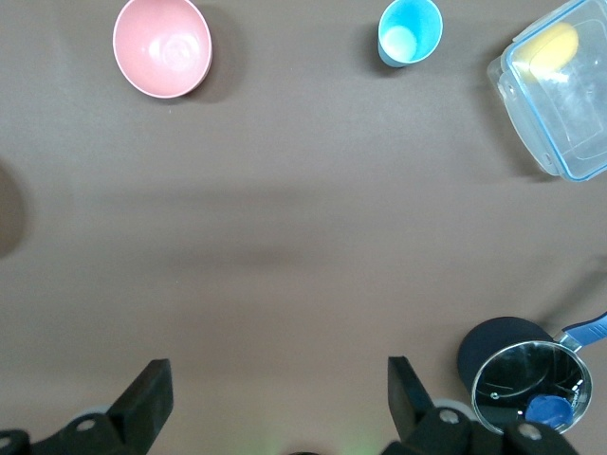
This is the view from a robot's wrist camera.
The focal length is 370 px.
the black pot depth from viewpoint	547 millimetres.
